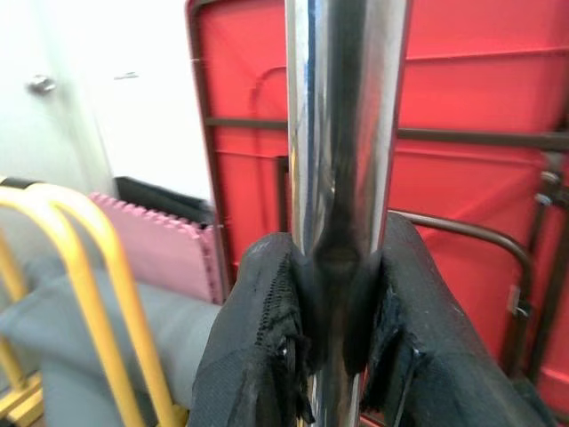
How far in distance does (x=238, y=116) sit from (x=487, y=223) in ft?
1.623

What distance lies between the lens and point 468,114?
0.488 metres

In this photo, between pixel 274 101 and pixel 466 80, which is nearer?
pixel 466 80

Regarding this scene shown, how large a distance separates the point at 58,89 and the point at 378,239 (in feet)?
4.698

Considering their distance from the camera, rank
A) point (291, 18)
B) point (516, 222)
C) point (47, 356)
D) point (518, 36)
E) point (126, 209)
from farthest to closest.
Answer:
point (126, 209) > point (47, 356) > point (516, 222) > point (518, 36) > point (291, 18)

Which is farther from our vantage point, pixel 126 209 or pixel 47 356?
pixel 126 209

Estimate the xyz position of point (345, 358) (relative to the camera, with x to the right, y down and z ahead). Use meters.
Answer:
(0.013, 0.032, 0.078)

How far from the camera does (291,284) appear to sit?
0.070m

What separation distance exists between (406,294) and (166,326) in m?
0.928

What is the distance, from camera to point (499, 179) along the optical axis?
49.4cm

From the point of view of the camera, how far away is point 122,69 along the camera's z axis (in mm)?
1040

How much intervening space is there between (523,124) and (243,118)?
0.483m

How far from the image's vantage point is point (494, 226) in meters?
0.517

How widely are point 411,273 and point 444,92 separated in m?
0.500

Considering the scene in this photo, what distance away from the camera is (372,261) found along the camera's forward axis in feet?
0.225

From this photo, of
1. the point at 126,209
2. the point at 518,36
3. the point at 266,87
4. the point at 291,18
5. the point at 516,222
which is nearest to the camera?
the point at 291,18

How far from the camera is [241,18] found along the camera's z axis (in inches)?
25.82

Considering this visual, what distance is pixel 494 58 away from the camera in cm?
44.7

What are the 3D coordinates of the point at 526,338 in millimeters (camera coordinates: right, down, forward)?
(337, 180, 503)

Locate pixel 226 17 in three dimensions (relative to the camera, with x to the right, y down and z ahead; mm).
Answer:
(-108, -358, 676)

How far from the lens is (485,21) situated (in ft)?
1.440

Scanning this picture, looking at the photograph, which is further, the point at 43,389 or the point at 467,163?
the point at 43,389

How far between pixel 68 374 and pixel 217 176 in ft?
2.240
